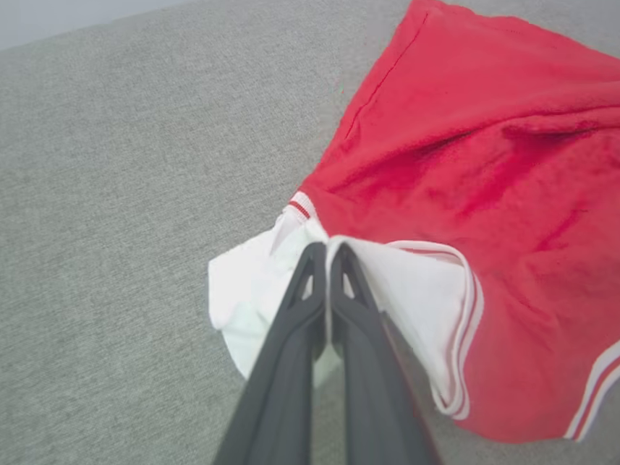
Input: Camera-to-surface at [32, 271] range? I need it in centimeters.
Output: 19.0 cm
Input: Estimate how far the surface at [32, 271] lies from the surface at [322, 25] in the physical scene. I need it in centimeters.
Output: 28.6 cm
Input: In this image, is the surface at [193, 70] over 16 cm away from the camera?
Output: Yep
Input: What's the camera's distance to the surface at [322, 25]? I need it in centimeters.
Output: 31.2 cm
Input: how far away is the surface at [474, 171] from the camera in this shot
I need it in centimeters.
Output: 21.5 cm
